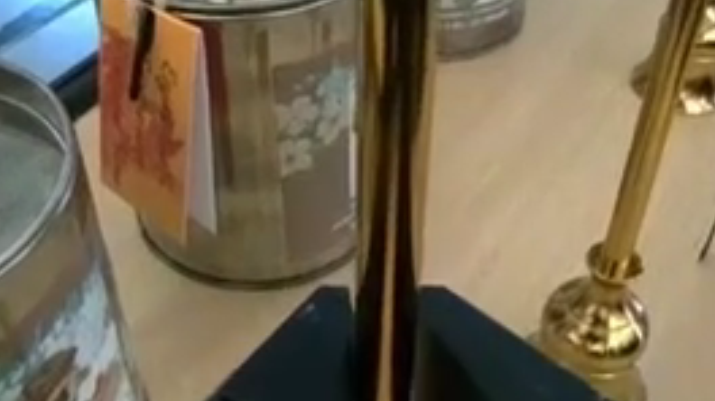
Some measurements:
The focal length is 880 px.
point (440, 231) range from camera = 26.4 centimeters
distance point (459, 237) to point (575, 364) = 6.6 centimeters
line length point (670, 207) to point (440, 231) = 7.2 centimeters
